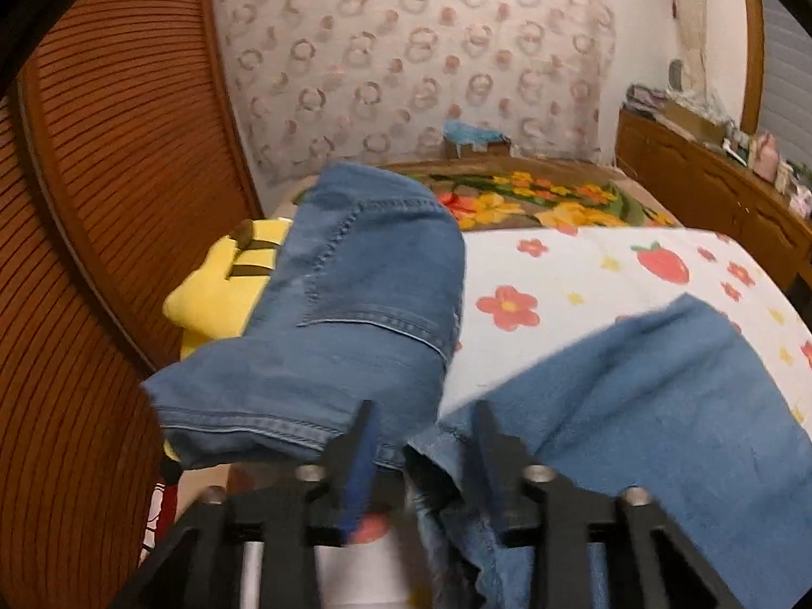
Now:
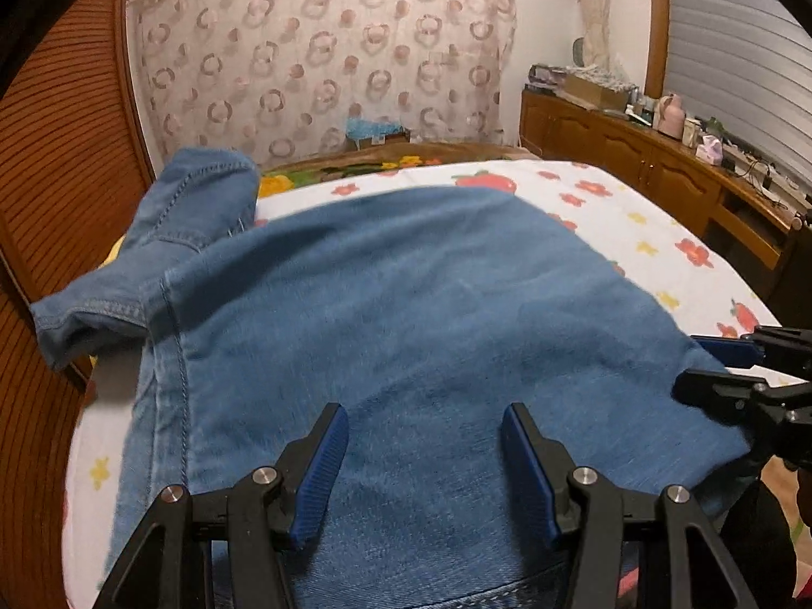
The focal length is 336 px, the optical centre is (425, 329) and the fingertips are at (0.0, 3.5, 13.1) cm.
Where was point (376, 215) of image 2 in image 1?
[655, 345]
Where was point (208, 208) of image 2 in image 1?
[403, 264]
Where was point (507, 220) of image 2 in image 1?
[734, 358]
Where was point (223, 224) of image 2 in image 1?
[449, 304]
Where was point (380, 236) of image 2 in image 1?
[659, 374]
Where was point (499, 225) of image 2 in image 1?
[729, 362]
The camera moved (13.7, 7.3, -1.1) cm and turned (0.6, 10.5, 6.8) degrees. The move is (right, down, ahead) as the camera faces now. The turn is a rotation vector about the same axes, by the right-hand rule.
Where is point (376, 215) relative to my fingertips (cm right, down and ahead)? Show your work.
In image 1: (655, 345)
Lens distortion: too large to triangulate
Depth by eye ~ 20.7 cm
Right of the camera ~ -3.2 cm
Down from the camera ~ -7.3 cm
Offset = (right, down, depth) - fingertips = (-3.2, -7.3, 20.7) - (0.0, 3.5, 13.1) = (-3.2, -10.8, 7.6) cm
Would the fingertips close on that exact spot? no
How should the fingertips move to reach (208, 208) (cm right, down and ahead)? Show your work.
In image 1: (403, 264)
Lens distortion: too large to triangulate
Depth by eye ~ 23.2 cm
Right of the camera ~ -18.7 cm
Down from the camera ~ -10.4 cm
Offset = (right, down, depth) - fingertips = (-18.7, -10.4, 23.2) - (0.0, 3.5, 13.1) = (-18.7, -13.9, 10.1) cm
Would the fingertips close on that exact spot? no
